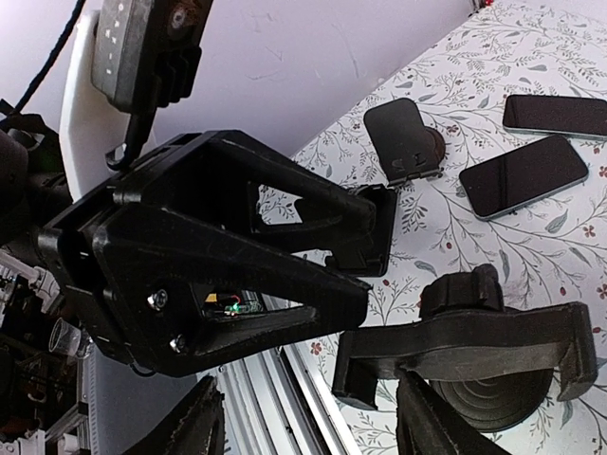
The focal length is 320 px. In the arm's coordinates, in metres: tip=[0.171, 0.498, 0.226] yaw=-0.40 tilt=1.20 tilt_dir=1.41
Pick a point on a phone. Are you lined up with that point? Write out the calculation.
Phone: at (515, 179)
Where the gripper would land if it went straight down: (438, 414)
Offset right in the image ≈ 0.142 m
Offset up in the image ≈ 0.203 m
Image right, in the arm's axes = (cos(yaw), sin(yaw)) = (cos(-0.40), sin(-0.40)) = (0.921, -0.389)
Image up, in the arm's axes = (-sin(yaw), cos(yaw)) = (0.389, 0.921)
Move = offset right · image right + offset up · image up = 0.142 · (0.921, -0.389) + 0.203 · (0.389, 0.921) = (0.210, 0.132) m
Target = tip + move = (0.171, 0.498) + (0.210, 0.132) = (0.381, 0.630) m
Length of the move = √(0.210² + 0.132²) = 0.248 m
Lined up (within 0.02 m)? 0.248 ≥ 0.02, so no
